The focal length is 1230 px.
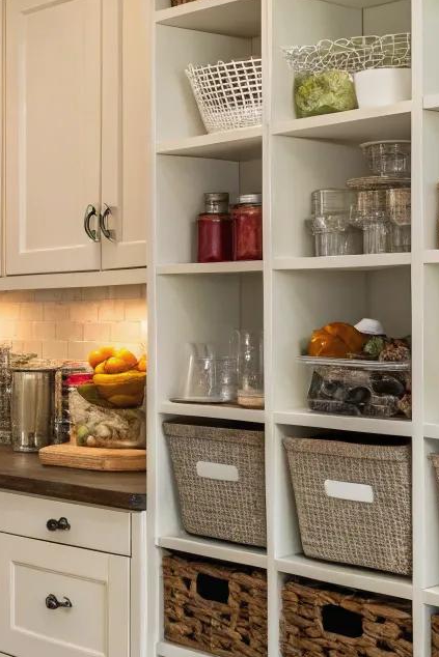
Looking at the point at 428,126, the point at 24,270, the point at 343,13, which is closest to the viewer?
the point at 428,126

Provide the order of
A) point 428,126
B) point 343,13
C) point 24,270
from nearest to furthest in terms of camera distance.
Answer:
point 428,126 → point 343,13 → point 24,270

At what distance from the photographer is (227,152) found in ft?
9.85

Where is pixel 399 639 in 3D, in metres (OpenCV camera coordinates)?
(0.35, 0.61, 2.37)

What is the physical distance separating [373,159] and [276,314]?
38 centimetres

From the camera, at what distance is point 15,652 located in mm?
3213

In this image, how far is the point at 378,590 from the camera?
2377mm

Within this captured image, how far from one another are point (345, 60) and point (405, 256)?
49 cm

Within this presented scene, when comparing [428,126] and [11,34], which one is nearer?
[428,126]

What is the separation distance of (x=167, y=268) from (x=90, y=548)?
71 centimetres

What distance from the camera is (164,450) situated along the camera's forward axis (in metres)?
2.88

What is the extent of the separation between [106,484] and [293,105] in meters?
1.02

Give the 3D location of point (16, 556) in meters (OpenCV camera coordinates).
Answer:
(-0.53, 0.60, 3.21)

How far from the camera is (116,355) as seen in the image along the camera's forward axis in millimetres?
3321

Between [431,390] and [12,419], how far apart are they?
1.89 metres

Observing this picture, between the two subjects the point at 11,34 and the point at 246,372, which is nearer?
the point at 246,372

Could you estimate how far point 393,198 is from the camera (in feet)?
8.04

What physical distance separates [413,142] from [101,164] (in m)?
1.30

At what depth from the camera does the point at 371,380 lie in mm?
2475

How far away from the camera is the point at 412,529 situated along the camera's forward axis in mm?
2337

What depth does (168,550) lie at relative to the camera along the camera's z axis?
289 centimetres

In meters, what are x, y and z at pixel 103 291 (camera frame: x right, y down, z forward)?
(-0.37, -0.12, 3.97)
